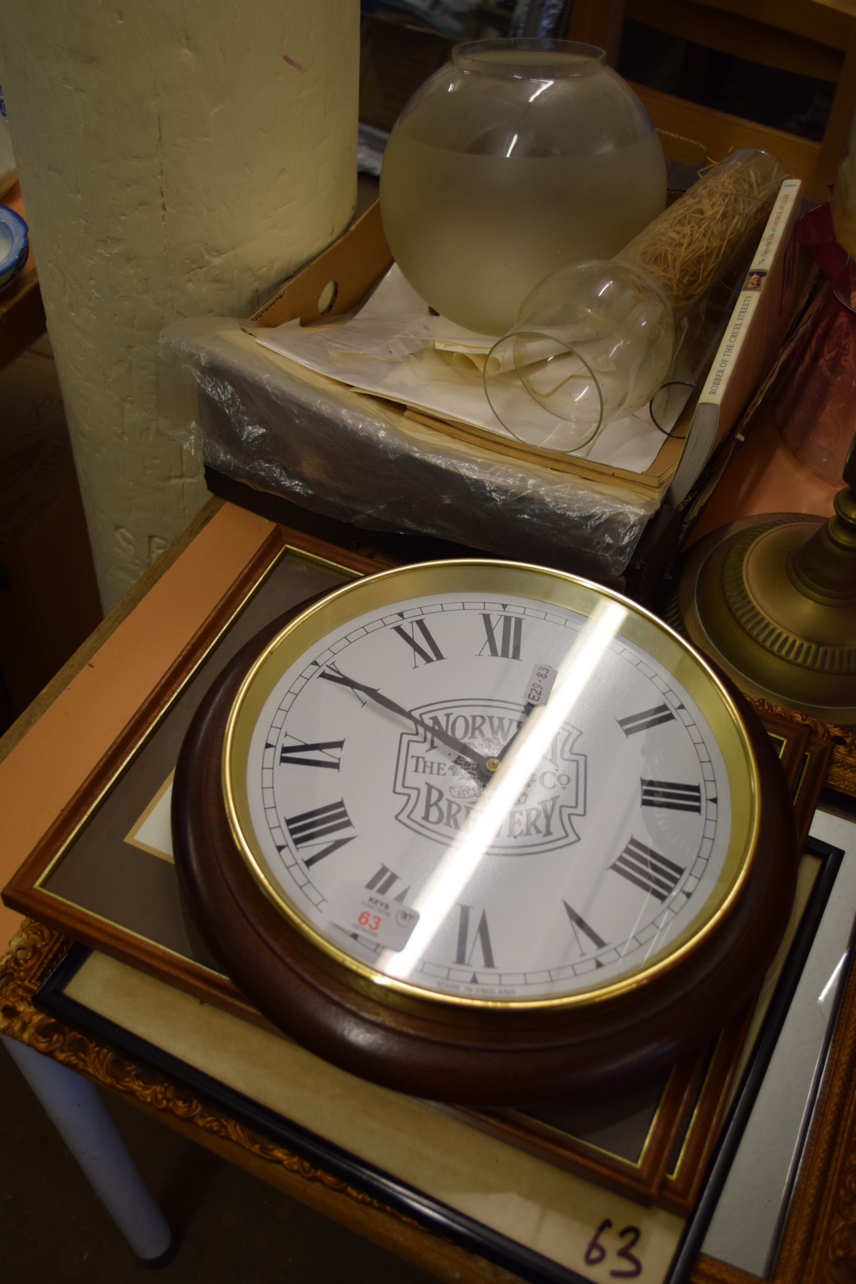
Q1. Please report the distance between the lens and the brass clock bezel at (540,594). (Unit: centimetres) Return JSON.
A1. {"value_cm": 78.4}

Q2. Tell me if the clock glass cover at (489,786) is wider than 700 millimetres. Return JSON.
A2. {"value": false}

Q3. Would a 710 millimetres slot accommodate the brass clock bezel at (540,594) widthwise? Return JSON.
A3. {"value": true}

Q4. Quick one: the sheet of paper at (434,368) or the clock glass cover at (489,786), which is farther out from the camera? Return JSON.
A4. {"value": "sheet of paper"}

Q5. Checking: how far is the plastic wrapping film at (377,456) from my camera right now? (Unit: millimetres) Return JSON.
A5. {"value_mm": 889}

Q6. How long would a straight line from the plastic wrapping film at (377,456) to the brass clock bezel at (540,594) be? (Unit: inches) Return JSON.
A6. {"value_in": 7.0}

